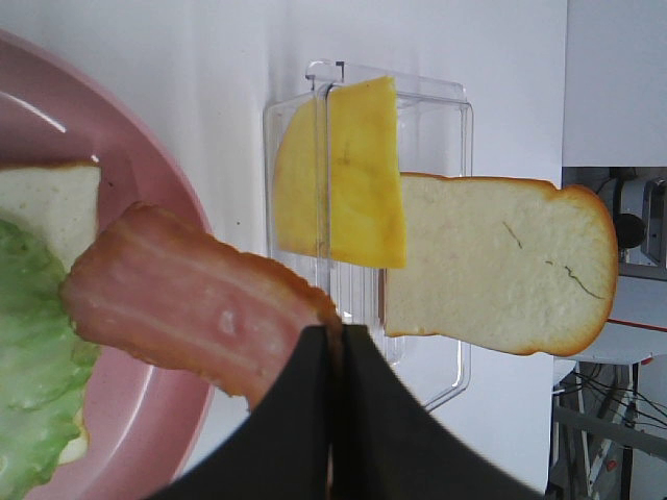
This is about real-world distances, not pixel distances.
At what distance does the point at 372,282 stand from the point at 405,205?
5.6 cm

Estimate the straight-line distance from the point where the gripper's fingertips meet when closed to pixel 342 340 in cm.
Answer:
1.6

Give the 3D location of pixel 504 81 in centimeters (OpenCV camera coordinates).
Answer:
(15.3, -12.9, 45.9)

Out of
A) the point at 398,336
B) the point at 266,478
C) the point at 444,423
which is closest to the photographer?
the point at 266,478

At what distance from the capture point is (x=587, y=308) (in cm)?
28.2

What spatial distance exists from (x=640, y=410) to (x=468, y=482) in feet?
10.951

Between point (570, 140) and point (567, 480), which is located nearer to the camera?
point (570, 140)

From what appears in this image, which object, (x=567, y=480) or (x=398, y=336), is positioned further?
(x=567, y=480)

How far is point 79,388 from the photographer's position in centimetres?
18.3

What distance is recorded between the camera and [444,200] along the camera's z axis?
31.7 cm

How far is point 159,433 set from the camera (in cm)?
21.9

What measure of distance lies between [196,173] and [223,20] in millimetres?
75

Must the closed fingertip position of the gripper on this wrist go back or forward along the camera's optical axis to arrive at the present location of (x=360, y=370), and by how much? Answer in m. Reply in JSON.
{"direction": "back", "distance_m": 0.027}

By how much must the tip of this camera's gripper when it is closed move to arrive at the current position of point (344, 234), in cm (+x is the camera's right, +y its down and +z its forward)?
(0.6, -2.8, 11.3)

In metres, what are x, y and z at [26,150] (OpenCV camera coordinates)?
(-0.107, -0.027, 0.183)

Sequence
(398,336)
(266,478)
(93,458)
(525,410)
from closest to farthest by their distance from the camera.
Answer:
(266,478) < (93,458) < (398,336) < (525,410)

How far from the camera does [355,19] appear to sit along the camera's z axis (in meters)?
0.315

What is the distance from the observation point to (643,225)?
2439mm

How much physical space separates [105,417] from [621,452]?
367.6 centimetres

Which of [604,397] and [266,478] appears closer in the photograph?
[266,478]

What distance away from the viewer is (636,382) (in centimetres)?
279.8

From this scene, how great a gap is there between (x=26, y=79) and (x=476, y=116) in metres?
0.343

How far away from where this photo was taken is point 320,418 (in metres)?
0.083

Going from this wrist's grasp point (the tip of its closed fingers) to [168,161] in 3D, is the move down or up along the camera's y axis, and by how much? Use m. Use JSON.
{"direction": "up", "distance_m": 0.057}

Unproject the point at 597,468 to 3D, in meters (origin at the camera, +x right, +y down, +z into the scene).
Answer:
(1.483, 1.346, 2.893)

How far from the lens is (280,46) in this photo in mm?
276

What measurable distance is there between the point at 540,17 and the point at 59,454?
515 millimetres
